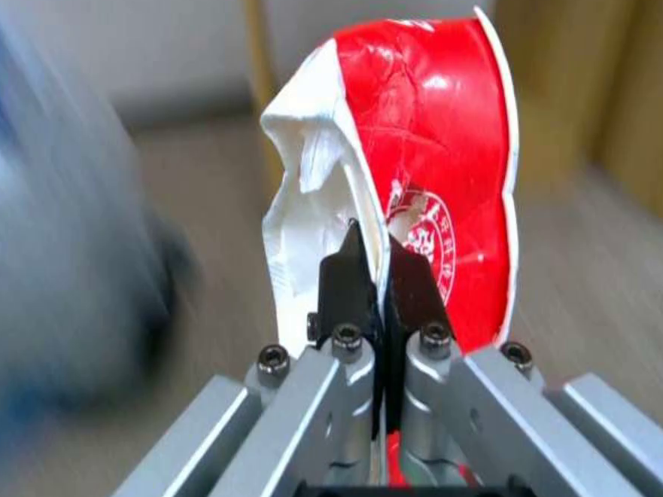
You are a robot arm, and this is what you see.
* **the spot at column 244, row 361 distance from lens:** 35.2 centimetres
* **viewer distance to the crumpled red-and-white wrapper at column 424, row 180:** 16.0 centimetres
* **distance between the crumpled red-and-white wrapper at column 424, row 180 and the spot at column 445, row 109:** 2.5 centimetres
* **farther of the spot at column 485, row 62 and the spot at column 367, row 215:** The spot at column 485, row 62
